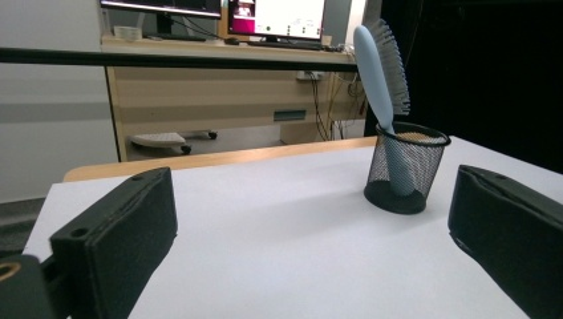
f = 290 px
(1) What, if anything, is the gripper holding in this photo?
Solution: The gripper is open and isn't holding anything.
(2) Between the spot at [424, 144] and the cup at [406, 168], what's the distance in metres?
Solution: about 0.035 m
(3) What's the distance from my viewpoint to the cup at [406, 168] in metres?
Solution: about 0.345 m
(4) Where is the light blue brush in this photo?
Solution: In the black mesh holder
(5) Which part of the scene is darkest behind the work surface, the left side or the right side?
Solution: The right side
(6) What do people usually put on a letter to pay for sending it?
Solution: A postage stamp
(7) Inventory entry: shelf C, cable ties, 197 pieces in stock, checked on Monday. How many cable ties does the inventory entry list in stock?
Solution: The entry lists 197 pieces in stock.
